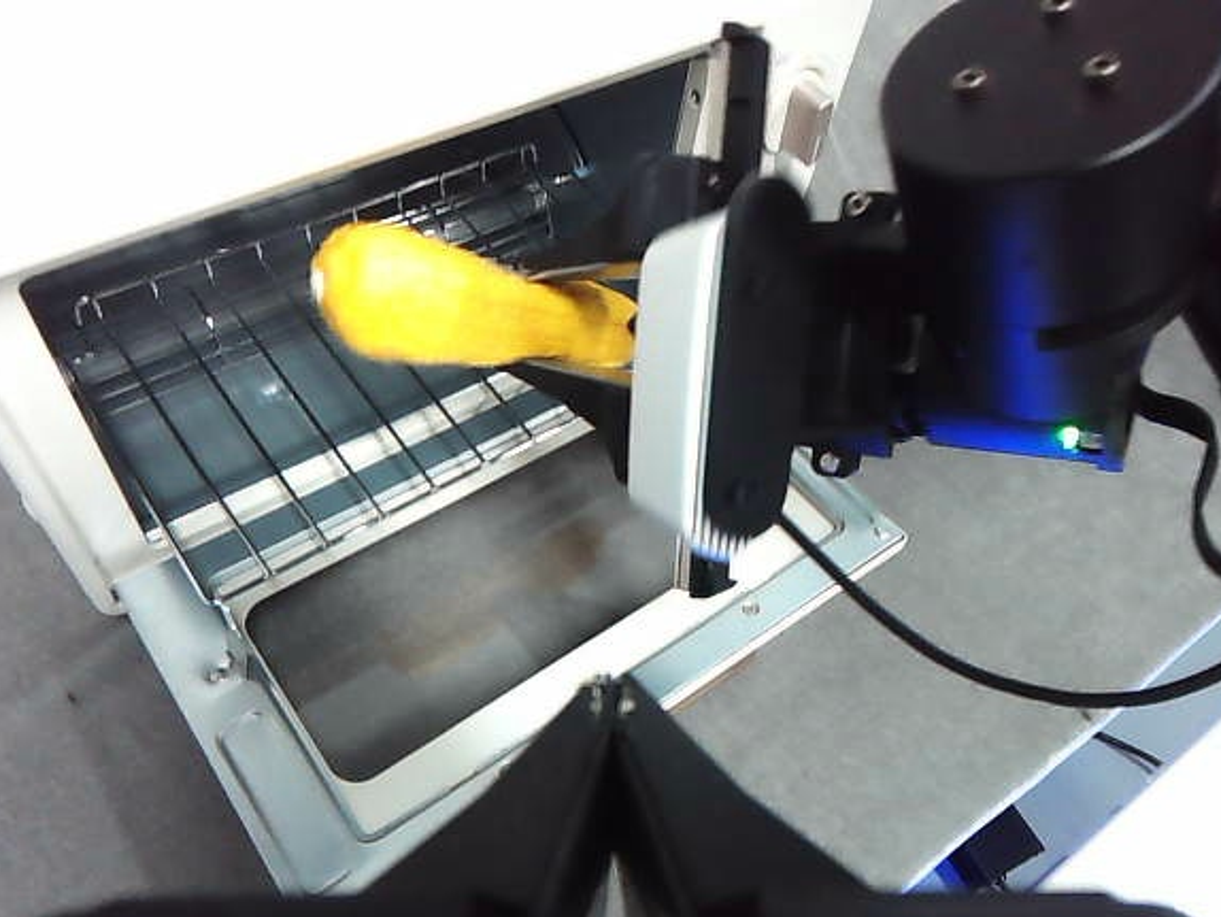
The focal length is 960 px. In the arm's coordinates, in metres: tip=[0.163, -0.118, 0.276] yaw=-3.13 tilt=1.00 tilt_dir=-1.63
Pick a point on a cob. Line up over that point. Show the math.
Cob: pixel (449, 309)
Where the gripper would land: below the image
Gap right in the image ≈ -0.034 m
Gap up in the image ≈ 0.119 m
Image right, in the arm's axes = (cos(yaw), sin(yaw)) = (cos(-3.13), sin(-3.13)) = (-1.000, -0.012)
Image up, in the arm's axes = (-sin(yaw), cos(yaw)) = (0.012, -1.000)
Move = gap right × image right + gap up × image up = -0.034 × (-1.000, -0.012) + 0.119 × (0.012, -1.000) = (0.035, -0.119) m
Target = tip + move = (0.163, -0.118) + (0.035, -0.119) = (0.198, -0.237) m
Distance to move = √(0.035² + (-0.119)²) = 0.124 m
Lined up before moving (within 0.02 m)? 0.124 ≥ 0.02, so no
